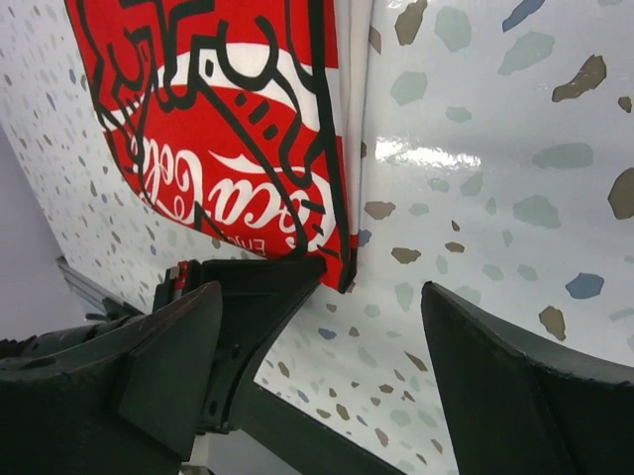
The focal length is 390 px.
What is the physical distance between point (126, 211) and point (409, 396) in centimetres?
37.3

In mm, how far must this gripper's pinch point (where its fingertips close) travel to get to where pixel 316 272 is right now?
106

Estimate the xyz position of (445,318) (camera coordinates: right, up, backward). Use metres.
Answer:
(0.037, -0.023, -0.120)

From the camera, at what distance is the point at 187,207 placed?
0.302 meters

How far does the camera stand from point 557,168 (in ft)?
0.526

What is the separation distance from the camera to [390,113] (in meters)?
0.196

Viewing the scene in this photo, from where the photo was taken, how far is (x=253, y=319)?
9.68 inches

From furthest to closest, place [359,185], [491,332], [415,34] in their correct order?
1. [359,185]
2. [415,34]
3. [491,332]

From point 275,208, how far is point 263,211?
12 millimetres

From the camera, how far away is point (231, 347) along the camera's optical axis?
0.232m

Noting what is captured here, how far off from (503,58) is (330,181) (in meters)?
0.098

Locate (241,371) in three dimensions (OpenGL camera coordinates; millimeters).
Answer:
(-51, -79, -239)

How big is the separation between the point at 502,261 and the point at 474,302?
0.032 meters

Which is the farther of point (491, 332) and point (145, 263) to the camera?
point (145, 263)

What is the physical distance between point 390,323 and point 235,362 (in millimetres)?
103

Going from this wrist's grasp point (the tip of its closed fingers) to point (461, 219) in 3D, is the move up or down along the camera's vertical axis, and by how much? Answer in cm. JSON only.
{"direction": "up", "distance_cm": 3.0}

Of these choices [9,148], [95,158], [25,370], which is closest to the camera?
[25,370]

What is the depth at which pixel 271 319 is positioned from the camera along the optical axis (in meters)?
0.246

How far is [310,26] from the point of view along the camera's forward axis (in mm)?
173

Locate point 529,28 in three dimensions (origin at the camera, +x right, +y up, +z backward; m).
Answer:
(0.077, 0.081, -0.145)

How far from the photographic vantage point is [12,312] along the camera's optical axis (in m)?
0.719

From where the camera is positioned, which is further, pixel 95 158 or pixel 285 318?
pixel 95 158

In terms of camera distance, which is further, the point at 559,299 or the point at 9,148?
the point at 9,148

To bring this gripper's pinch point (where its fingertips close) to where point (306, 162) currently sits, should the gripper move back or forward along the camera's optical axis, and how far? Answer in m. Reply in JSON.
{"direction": "forward", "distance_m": 0.067}

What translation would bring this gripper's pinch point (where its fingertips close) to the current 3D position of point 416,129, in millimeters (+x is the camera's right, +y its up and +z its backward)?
(46, 74, -42)

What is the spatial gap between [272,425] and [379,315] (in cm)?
26.1

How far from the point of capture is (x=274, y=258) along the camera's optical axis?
0.281 metres
